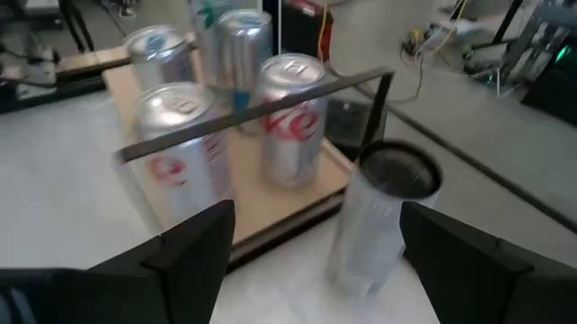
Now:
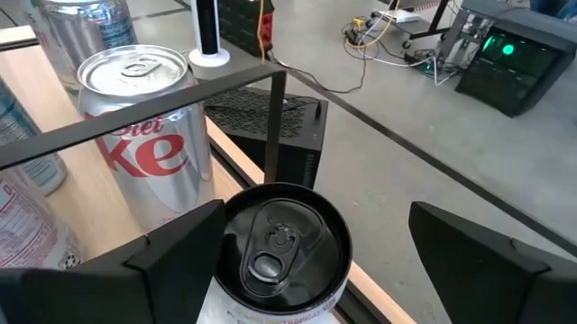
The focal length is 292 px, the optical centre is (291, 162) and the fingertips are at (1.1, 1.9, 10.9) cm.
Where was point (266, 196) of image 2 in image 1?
[390, 148]
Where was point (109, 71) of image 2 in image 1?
[277, 69]
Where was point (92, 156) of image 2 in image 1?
[238, 136]
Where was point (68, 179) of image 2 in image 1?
[224, 149]
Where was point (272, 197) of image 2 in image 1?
[396, 148]
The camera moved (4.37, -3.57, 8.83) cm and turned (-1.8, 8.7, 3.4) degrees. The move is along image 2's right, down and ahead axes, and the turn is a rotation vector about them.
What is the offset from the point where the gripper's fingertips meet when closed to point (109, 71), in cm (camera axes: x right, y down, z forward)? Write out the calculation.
Match in image 1: (277, 69)
Lens distortion: small
Corrected for the turn = (277, 69) rotated by (1.8, -8.7, -3.4) degrees = (226, 59)
Disparity in x = 226 − 109 = 117 px
Pixels from centre = 226 − 291 = -65 px
Depth = (focal length × move right − pixels from centre × move ahead) / disparity = (292 × 4.37 − (-65) × 8.83) / 117 = (1276.04 − (-573.95)) / 117 = 1849.99 / 117 = 15.8 cm
Right of the camera ≈ -10.0 cm
Down from the camera ≈ -5.0 cm
From the fingertips = (right, down, depth) − fingertips = (-10.0, -5.0, 15.8) − (1.1, 1.9, 10.9) = (-11.1, -6.9, 4.9) cm
Between the fingers? no
